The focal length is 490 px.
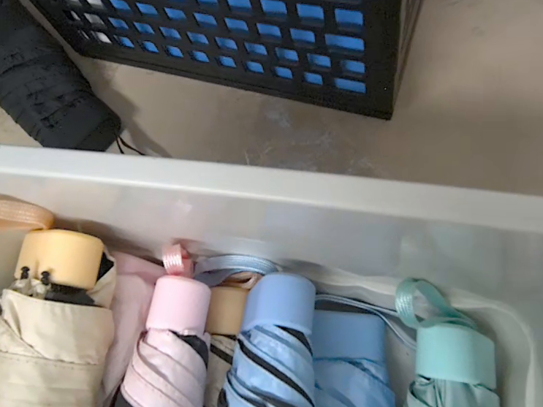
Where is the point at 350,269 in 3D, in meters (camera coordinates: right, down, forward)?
(0.038, 0.030, 0.243)

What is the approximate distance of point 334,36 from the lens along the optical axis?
10.82 inches

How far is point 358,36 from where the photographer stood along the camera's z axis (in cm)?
26.4

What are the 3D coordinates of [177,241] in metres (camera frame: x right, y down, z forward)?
(-0.047, 0.017, 0.246)

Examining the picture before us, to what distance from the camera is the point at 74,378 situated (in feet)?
0.72

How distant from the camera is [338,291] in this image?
27.1 centimetres

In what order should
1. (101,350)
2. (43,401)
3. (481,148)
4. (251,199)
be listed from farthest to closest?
(481,148)
(101,350)
(43,401)
(251,199)

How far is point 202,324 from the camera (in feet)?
0.77

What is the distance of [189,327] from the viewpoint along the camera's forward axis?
0.749 feet

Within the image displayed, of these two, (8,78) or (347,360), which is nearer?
(347,360)

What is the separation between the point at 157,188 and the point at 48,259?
3.07 inches

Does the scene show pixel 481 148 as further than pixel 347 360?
Yes

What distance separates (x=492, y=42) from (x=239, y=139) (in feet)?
0.60

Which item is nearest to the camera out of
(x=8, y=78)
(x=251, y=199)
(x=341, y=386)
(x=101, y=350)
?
(x=251, y=199)

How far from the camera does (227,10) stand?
28.0 centimetres

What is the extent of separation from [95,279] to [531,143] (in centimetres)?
26.6

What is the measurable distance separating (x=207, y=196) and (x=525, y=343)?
0.17 metres

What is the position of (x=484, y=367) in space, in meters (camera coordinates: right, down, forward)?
(0.099, 0.071, 0.233)

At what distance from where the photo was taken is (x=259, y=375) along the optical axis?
0.21m

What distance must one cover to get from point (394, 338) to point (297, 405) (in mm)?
93

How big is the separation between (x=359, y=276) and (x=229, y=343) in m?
0.08

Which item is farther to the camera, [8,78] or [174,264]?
[8,78]

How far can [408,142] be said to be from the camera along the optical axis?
1.066 feet
